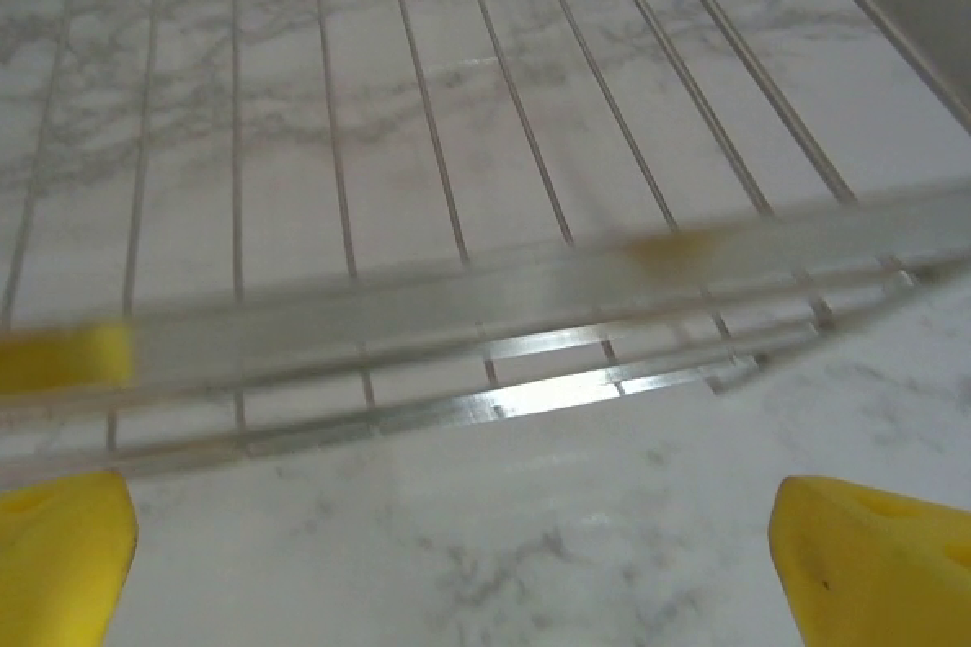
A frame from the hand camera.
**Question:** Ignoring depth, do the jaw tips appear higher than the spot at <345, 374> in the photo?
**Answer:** no

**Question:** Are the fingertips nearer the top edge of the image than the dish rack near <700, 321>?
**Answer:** no

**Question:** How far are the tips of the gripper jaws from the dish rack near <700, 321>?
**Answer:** 12.8 cm

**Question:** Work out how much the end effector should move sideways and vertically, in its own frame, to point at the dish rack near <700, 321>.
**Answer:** 7.5 cm right, 2.6 cm down

